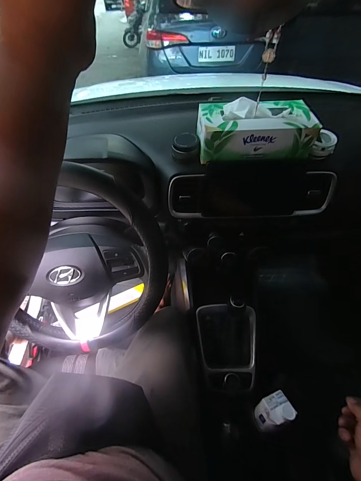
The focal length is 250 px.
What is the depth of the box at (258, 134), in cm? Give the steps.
Endpoints: (196, 132), (321, 124)
True size ~ 26.1 cm
Size in the image = sqrt((321 - 196)**2 + (132 - 124)**2) = 125 px
Depth = focal length * true size / size in the image = 250 * 26.1 / 125 = 52.2 cm
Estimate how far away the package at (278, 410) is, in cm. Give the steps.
Endpoints: (254, 421), (290, 403)
True size ~ 8.6 cm
Size in the image = sqrt((290 - 254)**2 + (421 - 403)**2) = 40 px
Depth = focal length * true size / size in the image = 250 * 8.6 / 40 = 53.8 cm
